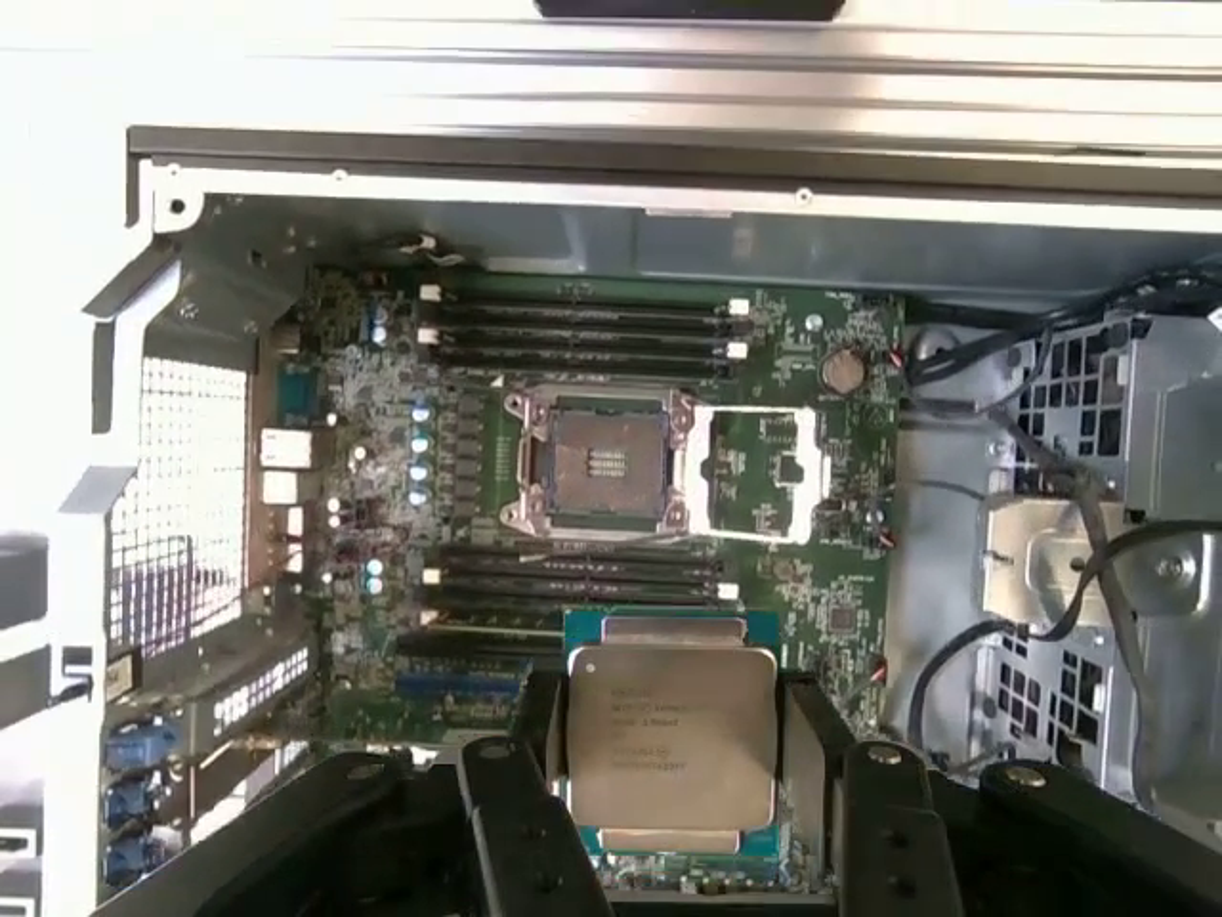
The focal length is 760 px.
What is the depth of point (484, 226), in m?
0.31
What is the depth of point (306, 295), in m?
0.37
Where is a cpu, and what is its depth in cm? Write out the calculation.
Position in the image: (673, 734)
Endpoints: (670, 852), (674, 615)
Span in the image = sqrt((674 - 670)^2 + (852 - 615)^2) = 237 px
Real span ≈ 4.9 cm
Depth = focal length * real span / span in the image = 760 * 4.9 / 237 = 15.7 cm
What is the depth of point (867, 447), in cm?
37.7
